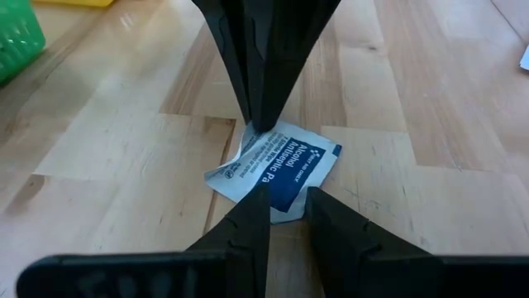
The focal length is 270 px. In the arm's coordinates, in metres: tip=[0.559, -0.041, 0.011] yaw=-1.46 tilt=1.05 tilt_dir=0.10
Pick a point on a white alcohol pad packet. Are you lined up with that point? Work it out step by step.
White alcohol pad packet: pixel (277, 161)
Going straight down, the gripper lands at: (291, 197)
Offset right in the image: about -0.006 m
Offset up in the image: about 0.009 m
Image right, in the arm's axes = (cos(yaw), sin(yaw)) = (cos(-1.46), sin(-1.46)) = (0.111, -0.994)
Image up, in the arm's axes = (-sin(yaw), cos(yaw)) = (0.994, 0.111)
Move = offset right * image right + offset up * image up = -0.006 * (0.111, -0.994) + 0.009 * (0.994, 0.111) = (0.008, 0.007) m
Target = tip + move = (0.559, -0.041) + (0.008, 0.007) = (0.567, -0.034) m
Distance to move = sqrt(0.008^2 + 0.007^2) = 0.011 m
Lined up (within 0.02 m)? 0.011 < 0.02, so yes
